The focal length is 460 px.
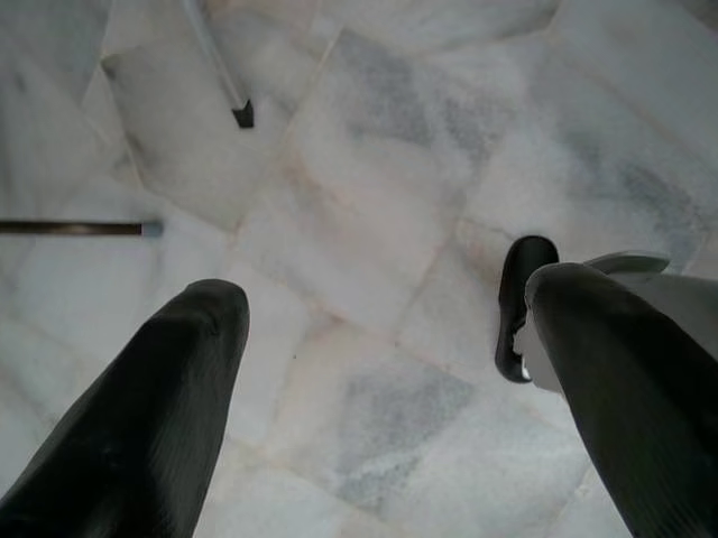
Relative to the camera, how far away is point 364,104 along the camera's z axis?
1.987 feet

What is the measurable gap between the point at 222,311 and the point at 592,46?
0.627m

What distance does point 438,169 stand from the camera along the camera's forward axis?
59.8 centimetres

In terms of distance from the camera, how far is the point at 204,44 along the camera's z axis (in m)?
0.519

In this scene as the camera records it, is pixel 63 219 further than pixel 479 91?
Yes

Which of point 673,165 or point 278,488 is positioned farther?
point 278,488

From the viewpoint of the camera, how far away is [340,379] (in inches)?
25.24

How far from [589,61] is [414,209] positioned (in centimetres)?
27.8

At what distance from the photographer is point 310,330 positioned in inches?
25.28

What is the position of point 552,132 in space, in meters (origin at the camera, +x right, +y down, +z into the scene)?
(0.236, -0.171, 0.571)

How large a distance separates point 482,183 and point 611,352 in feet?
1.788

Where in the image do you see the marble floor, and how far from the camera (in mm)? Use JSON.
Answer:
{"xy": [370, 147], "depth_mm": 609}

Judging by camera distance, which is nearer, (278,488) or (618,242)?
(618,242)

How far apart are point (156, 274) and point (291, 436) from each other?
31.0 cm

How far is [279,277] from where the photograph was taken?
2.108 ft

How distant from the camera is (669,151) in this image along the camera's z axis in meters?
0.554

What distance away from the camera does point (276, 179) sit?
632 mm

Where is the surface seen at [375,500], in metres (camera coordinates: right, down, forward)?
(0.016, 0.330, 0.647)
